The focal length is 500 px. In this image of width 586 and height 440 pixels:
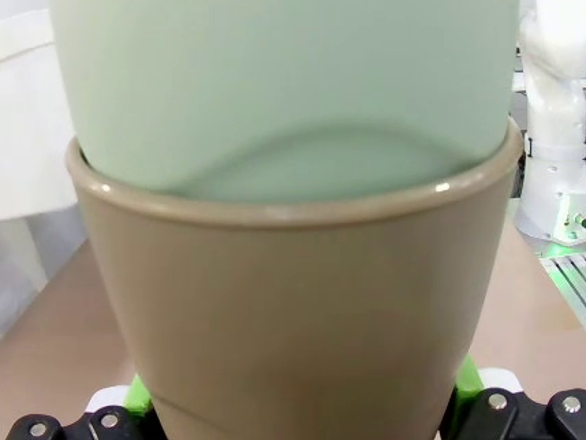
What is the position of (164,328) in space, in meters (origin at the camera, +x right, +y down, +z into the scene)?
(-0.019, 0.017, 0.073)

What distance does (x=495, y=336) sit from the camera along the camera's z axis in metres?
0.42

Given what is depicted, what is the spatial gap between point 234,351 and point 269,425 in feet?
0.06

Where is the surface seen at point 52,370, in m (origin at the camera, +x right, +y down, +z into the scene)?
(-0.232, 0.152, 0.431)

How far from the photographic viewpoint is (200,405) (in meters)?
0.08

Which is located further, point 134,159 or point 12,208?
point 12,208

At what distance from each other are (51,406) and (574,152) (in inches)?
32.86

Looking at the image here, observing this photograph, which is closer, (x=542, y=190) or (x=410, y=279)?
(x=410, y=279)

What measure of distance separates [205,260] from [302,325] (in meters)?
0.02

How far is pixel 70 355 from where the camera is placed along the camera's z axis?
450 millimetres

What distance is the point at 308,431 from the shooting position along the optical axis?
0.261 ft

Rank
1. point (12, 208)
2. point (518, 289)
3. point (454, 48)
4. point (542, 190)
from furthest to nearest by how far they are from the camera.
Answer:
point (542, 190), point (518, 289), point (12, 208), point (454, 48)

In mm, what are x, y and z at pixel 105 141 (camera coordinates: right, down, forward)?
(-25, -11, 64)

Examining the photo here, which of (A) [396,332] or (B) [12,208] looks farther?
(B) [12,208]

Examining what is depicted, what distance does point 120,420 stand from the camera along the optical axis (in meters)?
0.10

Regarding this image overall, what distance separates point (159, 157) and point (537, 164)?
0.86 metres

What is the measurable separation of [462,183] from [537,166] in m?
0.83

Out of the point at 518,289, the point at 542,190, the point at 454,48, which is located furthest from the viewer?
the point at 542,190

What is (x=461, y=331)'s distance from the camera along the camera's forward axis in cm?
8.3

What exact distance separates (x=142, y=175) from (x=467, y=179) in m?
0.04

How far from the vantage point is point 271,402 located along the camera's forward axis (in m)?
0.08

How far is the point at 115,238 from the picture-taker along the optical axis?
0.221 feet

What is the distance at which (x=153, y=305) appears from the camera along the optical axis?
0.232ft
